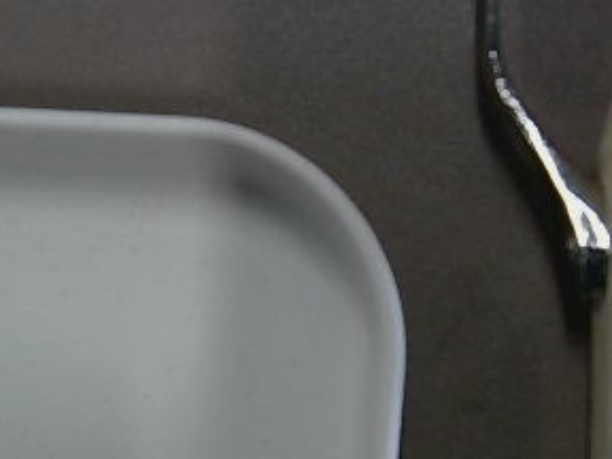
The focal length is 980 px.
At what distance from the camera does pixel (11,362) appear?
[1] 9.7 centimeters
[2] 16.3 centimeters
2

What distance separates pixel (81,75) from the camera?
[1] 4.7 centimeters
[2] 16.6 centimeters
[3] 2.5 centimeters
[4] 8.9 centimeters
2

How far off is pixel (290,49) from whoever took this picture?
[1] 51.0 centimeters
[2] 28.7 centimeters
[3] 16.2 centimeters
3

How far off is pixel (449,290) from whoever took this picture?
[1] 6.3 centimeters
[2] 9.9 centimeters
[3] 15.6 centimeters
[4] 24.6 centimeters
3

